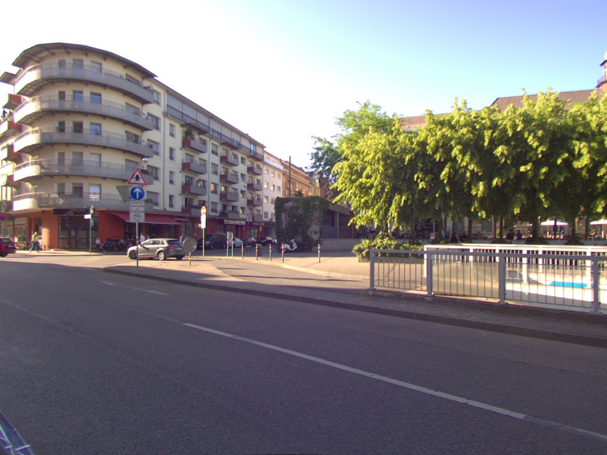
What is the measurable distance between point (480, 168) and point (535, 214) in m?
3.22

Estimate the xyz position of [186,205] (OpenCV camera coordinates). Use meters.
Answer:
(-16.22, -2.94, 51.88)

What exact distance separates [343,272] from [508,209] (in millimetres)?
8357

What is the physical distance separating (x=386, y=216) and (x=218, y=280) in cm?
1108

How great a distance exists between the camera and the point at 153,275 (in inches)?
531

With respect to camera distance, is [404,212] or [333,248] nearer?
[404,212]

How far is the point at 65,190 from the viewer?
3396 cm

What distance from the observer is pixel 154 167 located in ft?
139

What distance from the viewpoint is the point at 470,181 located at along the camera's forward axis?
17.3m

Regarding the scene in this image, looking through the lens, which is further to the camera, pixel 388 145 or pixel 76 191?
pixel 76 191

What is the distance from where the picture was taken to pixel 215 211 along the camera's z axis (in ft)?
185

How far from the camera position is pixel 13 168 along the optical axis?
136 feet

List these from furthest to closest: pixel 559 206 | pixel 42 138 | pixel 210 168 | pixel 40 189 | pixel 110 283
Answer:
pixel 210 168 → pixel 40 189 → pixel 42 138 → pixel 559 206 → pixel 110 283

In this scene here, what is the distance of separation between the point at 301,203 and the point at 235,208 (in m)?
29.9

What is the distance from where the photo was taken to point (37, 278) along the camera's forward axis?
1247 cm

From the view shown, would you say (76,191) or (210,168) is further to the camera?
(210,168)

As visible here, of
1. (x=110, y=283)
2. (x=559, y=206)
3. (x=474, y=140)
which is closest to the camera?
(x=110, y=283)

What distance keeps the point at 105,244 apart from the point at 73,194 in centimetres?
504

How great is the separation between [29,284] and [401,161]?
15.7m

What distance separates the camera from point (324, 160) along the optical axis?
111ft

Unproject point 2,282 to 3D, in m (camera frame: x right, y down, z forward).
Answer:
(-8.96, 1.60, 11.00)

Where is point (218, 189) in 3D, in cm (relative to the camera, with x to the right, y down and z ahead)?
(-1280, -557, 5649)

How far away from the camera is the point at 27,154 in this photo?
122 ft
